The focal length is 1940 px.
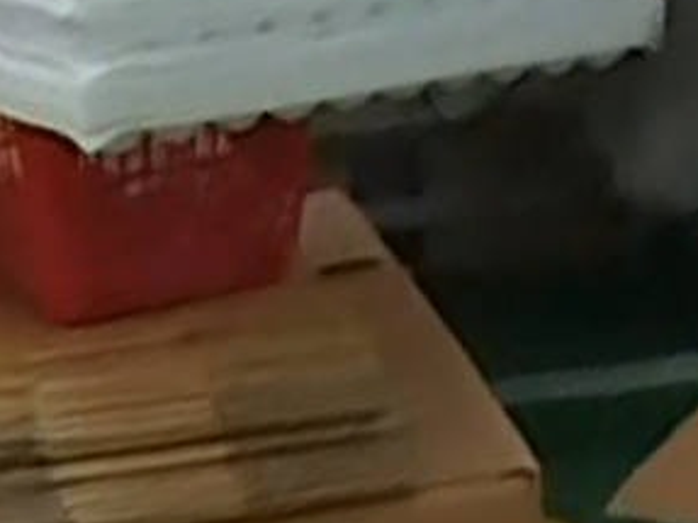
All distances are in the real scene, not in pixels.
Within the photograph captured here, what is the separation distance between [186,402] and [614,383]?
1281 mm

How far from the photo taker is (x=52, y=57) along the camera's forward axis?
0.758 metres

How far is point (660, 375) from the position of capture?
7.085 ft

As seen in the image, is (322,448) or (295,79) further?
(322,448)

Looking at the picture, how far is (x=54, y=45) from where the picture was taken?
75.4cm

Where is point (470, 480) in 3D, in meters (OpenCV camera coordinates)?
(0.058, 0.105, 0.941)

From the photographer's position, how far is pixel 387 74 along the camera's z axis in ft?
2.727

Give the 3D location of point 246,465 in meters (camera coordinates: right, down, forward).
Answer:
(-0.048, 0.095, 0.903)

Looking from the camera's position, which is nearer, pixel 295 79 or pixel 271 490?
pixel 295 79

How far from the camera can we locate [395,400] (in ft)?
3.001

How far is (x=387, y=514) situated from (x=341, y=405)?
0.063 m

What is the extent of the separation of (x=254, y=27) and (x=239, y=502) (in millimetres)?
237

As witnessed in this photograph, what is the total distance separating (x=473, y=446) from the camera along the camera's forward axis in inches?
37.04

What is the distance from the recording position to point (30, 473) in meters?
0.877

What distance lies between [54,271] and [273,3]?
0.745ft

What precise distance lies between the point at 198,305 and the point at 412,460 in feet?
0.430

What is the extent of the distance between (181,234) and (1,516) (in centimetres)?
18.9

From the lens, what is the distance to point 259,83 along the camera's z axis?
31.25 inches

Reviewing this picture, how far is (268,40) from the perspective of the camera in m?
0.798

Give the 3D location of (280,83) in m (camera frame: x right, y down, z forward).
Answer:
(-0.028, -0.073, 0.801)
